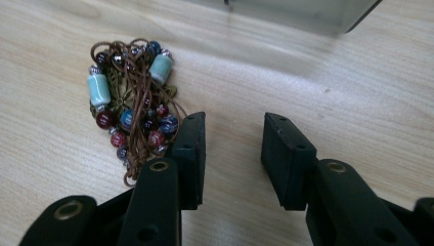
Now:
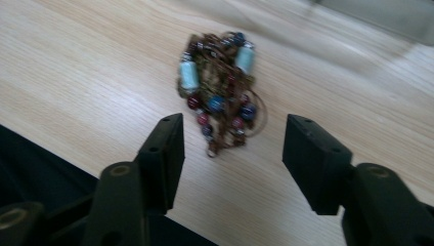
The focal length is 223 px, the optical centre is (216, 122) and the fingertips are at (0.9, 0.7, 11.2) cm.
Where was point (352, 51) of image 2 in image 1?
[277, 51]
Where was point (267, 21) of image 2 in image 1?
[184, 29]
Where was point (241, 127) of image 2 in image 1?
[161, 143]
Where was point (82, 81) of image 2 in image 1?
out of view
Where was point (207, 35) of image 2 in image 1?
[115, 43]
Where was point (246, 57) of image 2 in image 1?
[160, 63]
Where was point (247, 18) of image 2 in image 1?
[163, 30]
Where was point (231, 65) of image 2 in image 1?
[142, 71]
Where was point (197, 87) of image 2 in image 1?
[108, 102]
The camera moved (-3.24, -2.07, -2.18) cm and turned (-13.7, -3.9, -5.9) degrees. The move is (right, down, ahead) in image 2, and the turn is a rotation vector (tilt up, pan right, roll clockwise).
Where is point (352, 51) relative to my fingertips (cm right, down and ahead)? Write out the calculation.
In image 1: (277, 51)
Lens distortion: small
Without the rotation = (277, 51) rotated by (13.7, 3.9, 5.9) degrees = (313, -8)
Disparity in y = -8 - 51 = -59 px
Pixels from centre = -8 - 122 = -130 px
Depth = (focal length · move down - pixels from centre · move ahead) / disparity = (223 · (-2.07) - (-130) · (-2.18)) / (-59) = (-461.61 - 283.4) / (-59) = -745.01 / (-59) = 12.6 cm
Right of the camera = (x - centre x) · depth / focal length = (352 - 216) · 12.6 / 223 = 7.7 cm
Down from the camera = (y - centre y) · depth / focal length = (51 - 122) · 12.6 / 223 = -4.0 cm
From the fingertips = (right, down, depth) - fingertips = (7.7, -4.0, 12.6) - (0.9, 0.7, 11.2) = (6.8, -4.7, 1.4) cm
Between the fingers? no
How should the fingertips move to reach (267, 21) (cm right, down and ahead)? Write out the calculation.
In image 1: (184, 29)
Lens distortion: small
Without the rotation = (184, 29) rotated by (13.7, 3.9, 5.9) degrees = (210, -44)
Disparity in y = -44 - 21 = -65 px
Pixels from centre = -44 - 122 = -166 px
Depth = (focal length · move down - pixels from centre · move ahead) / disparity = (223 · (-2.07) - (-166) · (-2.18)) / (-65) = (-461.61 - 361.88) / (-65) = -823.49 / (-65) = 12.7 cm
Right of the camera = (x - centre x) · depth / focal length = (267 - 216) · 12.7 / 223 = 2.9 cm
Down from the camera = (y - centre y) · depth / focal length = (21 - 122) · 12.7 / 223 = -5.8 cm
From the fingertips = (right, down, depth) - fingertips = (2.9, -5.8, 12.7) - (0.9, 0.7, 11.2) = (2.0, -6.5, 1.5) cm
Between the fingers? no
